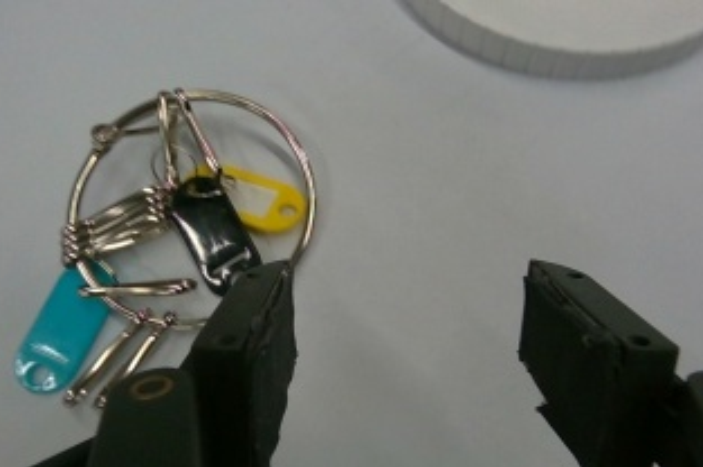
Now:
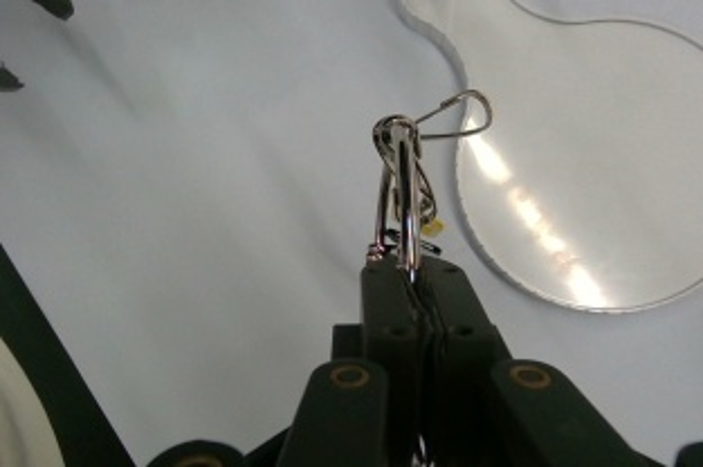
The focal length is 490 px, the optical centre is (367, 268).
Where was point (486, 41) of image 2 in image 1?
out of view
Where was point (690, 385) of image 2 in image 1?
out of view
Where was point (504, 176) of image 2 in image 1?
out of view
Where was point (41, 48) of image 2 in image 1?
out of view
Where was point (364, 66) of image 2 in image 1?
out of view
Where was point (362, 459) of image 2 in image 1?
on the gripper
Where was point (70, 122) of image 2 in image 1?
out of view
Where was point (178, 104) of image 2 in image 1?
out of view
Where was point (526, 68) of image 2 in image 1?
out of view
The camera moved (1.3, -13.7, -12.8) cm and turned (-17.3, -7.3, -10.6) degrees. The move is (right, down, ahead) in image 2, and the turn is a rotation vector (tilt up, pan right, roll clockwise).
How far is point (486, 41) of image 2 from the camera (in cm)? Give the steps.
In image 1: out of view, so can't triangulate
Estimated depth ≈ 28.5 cm
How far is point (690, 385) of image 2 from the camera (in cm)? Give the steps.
In image 1: out of view, so can't triangulate
Estimated depth ≈ 27.9 cm
